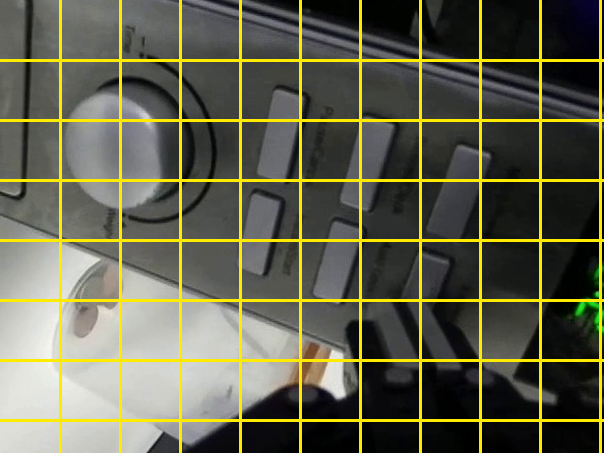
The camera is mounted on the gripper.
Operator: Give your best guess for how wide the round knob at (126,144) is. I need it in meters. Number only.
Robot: 0.034
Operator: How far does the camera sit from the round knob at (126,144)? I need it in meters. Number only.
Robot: 0.184
